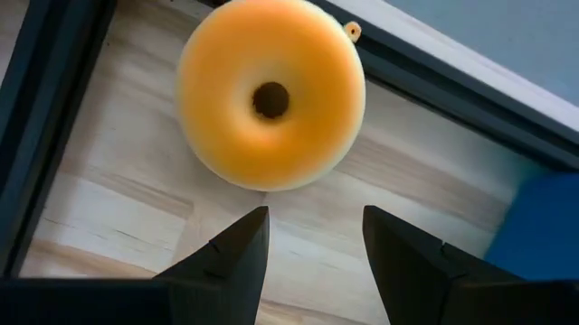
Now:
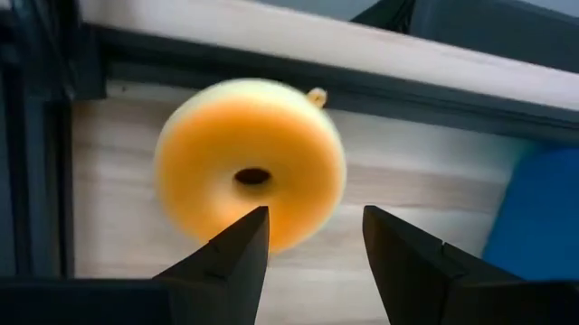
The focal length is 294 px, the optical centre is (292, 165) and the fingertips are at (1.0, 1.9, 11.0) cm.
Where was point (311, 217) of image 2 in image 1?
[317, 157]
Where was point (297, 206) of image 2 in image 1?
[307, 140]
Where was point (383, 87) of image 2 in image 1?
[408, 54]
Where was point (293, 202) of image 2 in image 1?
[305, 135]
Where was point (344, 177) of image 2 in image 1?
[359, 122]
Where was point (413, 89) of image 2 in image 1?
[430, 63]
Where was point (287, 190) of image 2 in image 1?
[302, 118]
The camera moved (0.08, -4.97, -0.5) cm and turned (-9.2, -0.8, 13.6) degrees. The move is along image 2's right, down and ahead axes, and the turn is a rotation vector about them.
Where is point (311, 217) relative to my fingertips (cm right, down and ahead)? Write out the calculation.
Same point in image 1: (317, 157)
Lens distortion: small
With the camera's turn undone = (317, 157) rotated by (9.2, 0.8, -13.6) degrees = (313, 103)
Disparity in y = 103 − 217 = -114 px
Pixels from centre = 103 − 165 = -62 px
Depth = (focal length × move down − pixels from centre × move ahead) ÷ disparity = (294 × (-4.97) − (-62) × (-0.5)) ÷ (-114) = (-1461.18 − 31) ÷ (-114) = -1492.18 ÷ (-114) = 13.1 cm
Right of the camera = (x − centre x) × depth ÷ focal length = (311 − 292) × 13.1 ÷ 294 = 0.8 cm
Down from the camera = (y − centre y) × depth ÷ focal length = (217 − 165) × 13.1 ÷ 294 = 2.3 cm
Offset = (right, down, depth) − fingertips = (0.8, 2.3, 13.1) − (1.0, 1.9, 11.0) = (-0.2, 0.4, 2.1) cm
If I closed now, would that point be between the fingertips? no
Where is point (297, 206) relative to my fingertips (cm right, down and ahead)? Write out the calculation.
Same point in image 1: (307, 140)
Lens distortion: small
With the camera's turn undone = (307, 140) rotated by (9.2, 0.8, -13.6) degrees = (299, 88)
Disparity in y = 88 − 206 = -118 px
Pixels from centre = 88 − 165 = -77 px
Depth = (focal length × move down − pixels from centre × move ahead) ÷ disparity = (294 × (-4.97) − (-77) × (-0.5)) ÷ (-118) = (-1461.18 − 38.5) ÷ (-118) = -1499.68 ÷ (-118) = 12.7 cm
Right of the camera = (x − centre x) × depth ÷ focal length = (297 − 292) × 12.7 ÷ 294 = 0.2 cm
Down from the camera = (y − centre y) × depth ÷ focal length = (206 − 165) × 12.7 ÷ 294 = 1.8 cm
Offset = (right, down, depth) − fingertips = (0.2, 1.8, 12.7) − (1.0, 1.9, 11.0) = (-0.8, -0.1, 1.7) cm
If I closed now, would that point be between the fingertips? no
